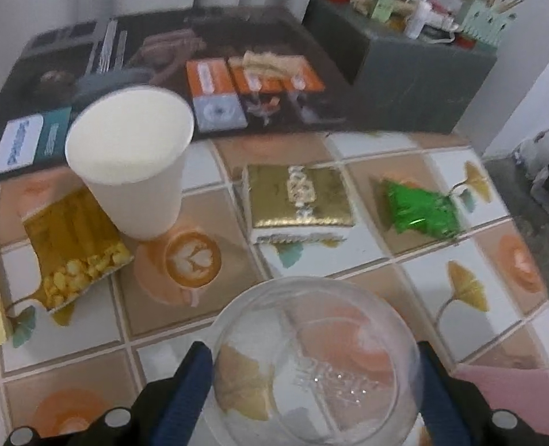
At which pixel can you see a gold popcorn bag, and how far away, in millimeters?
[76,243], 207 millimeters

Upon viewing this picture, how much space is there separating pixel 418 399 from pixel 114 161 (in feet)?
0.600

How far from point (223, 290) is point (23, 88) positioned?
0.467 metres

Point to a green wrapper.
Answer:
(421,212)

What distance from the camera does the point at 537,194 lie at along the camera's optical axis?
1103 mm

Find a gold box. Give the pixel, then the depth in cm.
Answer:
[300,203], 23.9 cm

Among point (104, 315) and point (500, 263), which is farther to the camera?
point (500, 263)

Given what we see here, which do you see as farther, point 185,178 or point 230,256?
point 185,178

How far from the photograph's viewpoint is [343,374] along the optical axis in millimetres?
109

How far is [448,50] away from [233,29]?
58.9cm

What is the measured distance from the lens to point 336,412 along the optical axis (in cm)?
10.3

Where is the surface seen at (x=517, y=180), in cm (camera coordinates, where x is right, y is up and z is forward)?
(95.7, 19.7, 116.8)

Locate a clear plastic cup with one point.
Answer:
(315, 381)

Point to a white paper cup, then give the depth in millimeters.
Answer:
(133,163), 184 millimeters

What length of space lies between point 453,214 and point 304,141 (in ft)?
0.484

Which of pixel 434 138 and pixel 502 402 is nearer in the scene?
pixel 502 402

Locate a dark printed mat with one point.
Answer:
(168, 65)

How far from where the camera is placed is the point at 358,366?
110 millimetres

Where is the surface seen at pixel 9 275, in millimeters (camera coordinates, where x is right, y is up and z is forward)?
(-193, -31, 201)

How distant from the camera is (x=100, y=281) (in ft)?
0.699

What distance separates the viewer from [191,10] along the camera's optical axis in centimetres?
59.4

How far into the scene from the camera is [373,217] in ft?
0.917

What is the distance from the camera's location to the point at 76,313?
197 millimetres
